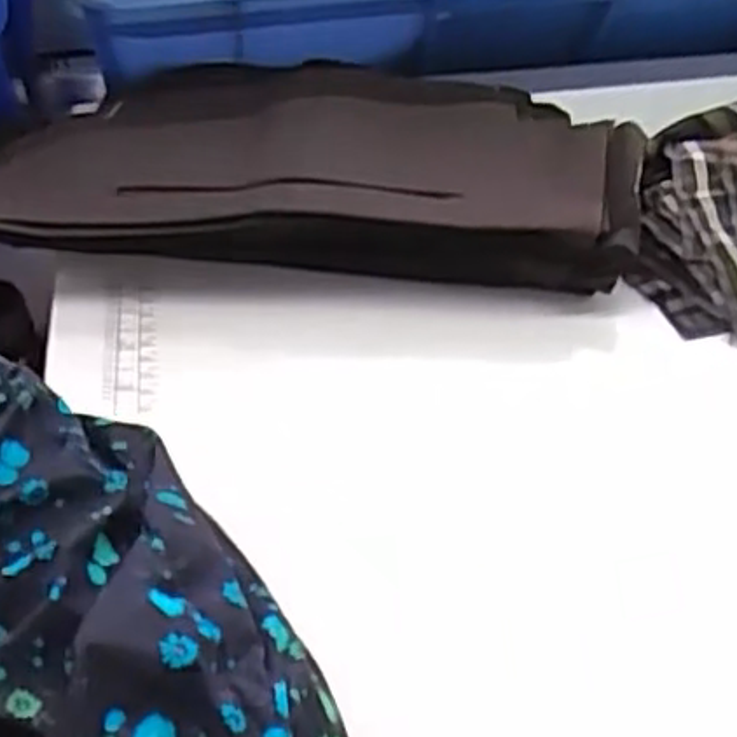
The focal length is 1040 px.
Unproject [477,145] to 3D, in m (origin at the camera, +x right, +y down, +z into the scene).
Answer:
(0.054, -0.111, 0.513)

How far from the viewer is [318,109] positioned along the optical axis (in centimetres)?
53.7

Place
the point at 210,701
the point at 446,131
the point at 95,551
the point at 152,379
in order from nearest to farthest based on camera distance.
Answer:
the point at 210,701 < the point at 95,551 < the point at 152,379 < the point at 446,131

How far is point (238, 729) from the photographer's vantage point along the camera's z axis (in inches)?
9.42

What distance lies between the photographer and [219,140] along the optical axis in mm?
521

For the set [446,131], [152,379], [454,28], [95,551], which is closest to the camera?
[95,551]

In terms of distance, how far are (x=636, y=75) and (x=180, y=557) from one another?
0.475 m

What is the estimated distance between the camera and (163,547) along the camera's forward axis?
272mm

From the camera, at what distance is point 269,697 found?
0.823 ft

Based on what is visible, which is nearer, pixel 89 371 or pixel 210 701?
pixel 210 701

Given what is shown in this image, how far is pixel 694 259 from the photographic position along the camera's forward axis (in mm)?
458

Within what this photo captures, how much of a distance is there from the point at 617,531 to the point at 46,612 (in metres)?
0.278

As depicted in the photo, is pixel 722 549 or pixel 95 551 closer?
pixel 95 551

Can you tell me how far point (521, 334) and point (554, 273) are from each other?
32 mm

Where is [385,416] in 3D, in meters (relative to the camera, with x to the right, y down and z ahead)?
(0.007, 0.021, 0.449)

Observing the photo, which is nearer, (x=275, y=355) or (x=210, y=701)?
(x=210, y=701)

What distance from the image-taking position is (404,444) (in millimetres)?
453

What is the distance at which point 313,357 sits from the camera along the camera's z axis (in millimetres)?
442

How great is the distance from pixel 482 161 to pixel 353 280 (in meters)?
0.088

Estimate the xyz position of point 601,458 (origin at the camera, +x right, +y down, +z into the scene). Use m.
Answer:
(0.103, 0.040, 0.456)

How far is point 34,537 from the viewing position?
28.8cm

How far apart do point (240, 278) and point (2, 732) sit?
0.869 feet

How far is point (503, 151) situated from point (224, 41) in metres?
0.185
